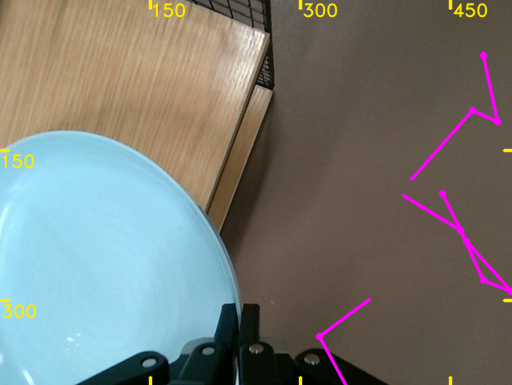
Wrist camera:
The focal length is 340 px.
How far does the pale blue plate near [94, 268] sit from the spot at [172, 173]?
6.5 centimetres
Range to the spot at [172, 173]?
19.3 centimetres
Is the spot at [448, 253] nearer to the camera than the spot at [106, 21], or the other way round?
the spot at [106, 21]
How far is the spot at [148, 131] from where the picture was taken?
19.3 centimetres
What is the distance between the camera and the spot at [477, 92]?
33.3 centimetres
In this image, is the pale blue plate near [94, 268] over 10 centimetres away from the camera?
yep
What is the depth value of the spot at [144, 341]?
17.9 centimetres
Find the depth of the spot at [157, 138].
19.3 centimetres
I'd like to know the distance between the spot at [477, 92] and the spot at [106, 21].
33.8 centimetres
